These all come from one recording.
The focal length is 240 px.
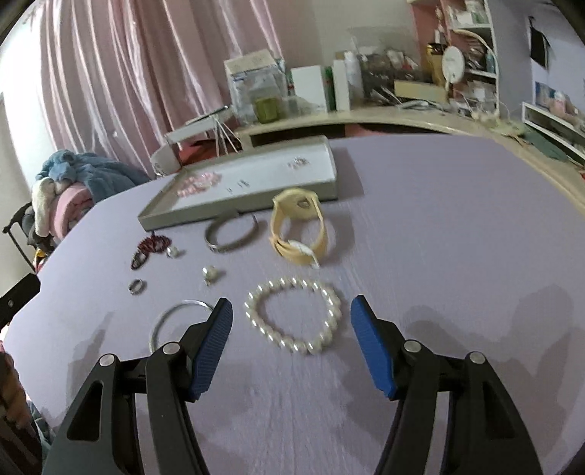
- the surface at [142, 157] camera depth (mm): 1095
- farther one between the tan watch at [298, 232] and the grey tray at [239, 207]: grey tray
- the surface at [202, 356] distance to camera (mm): 73
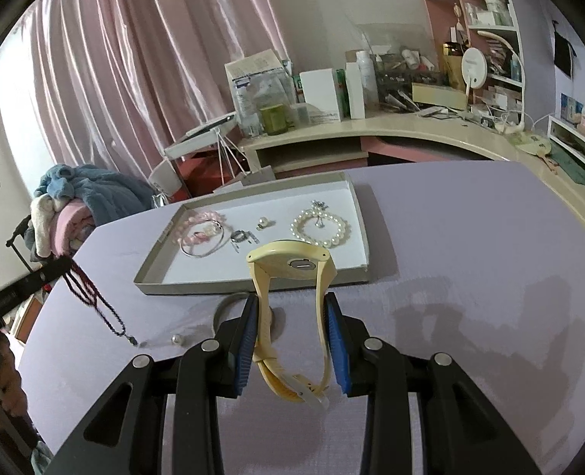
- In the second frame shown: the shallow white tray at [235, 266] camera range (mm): 284
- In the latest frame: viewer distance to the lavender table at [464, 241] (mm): 225
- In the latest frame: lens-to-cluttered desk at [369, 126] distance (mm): 630
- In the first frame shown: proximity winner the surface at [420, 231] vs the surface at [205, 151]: surface at [420, 231]
